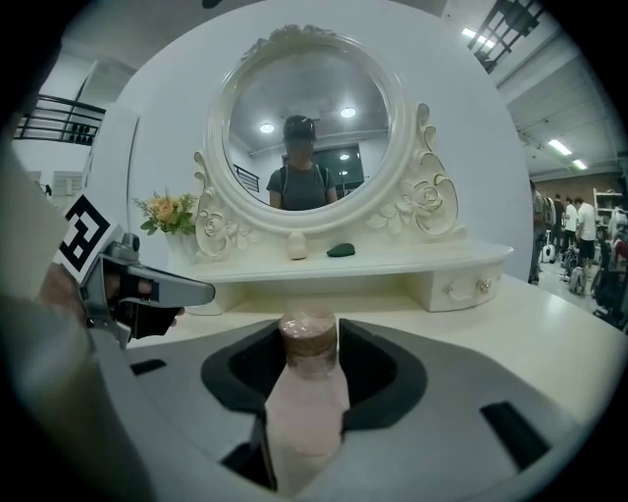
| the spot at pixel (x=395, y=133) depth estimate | 24.7 cm |
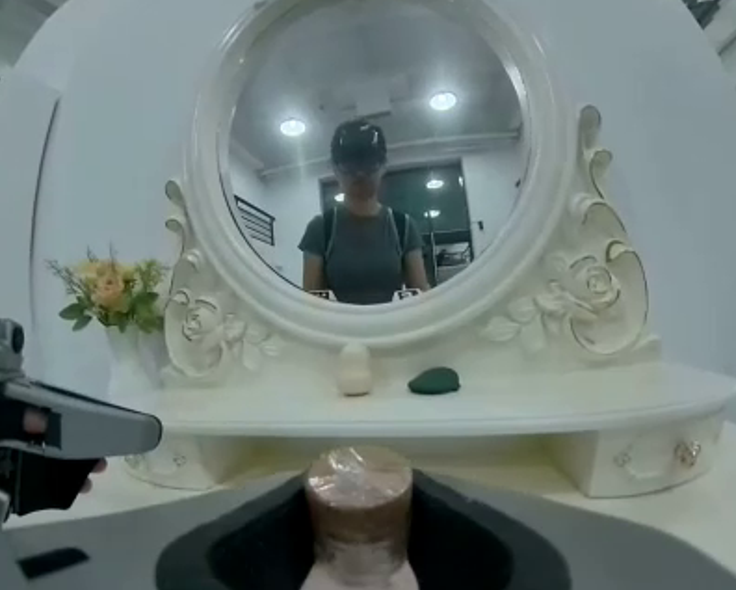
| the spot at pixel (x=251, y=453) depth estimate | 30.0 cm |
